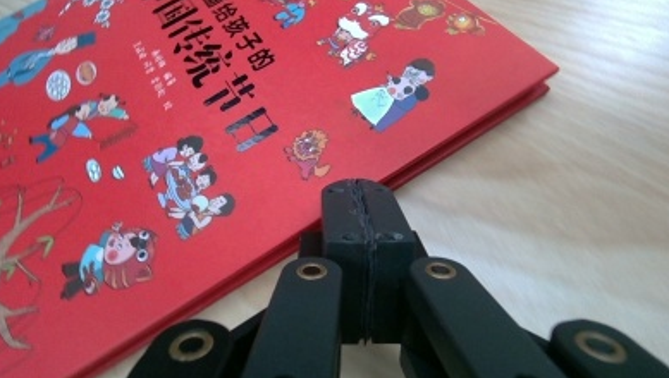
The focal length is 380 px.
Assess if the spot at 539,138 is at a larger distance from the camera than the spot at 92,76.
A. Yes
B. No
B
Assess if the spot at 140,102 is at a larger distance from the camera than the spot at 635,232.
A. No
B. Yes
B
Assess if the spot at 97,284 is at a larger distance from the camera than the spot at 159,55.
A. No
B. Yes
A
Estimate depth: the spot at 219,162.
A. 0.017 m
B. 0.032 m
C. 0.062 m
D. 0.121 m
D
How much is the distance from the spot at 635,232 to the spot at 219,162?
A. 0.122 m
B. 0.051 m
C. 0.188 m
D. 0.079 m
A
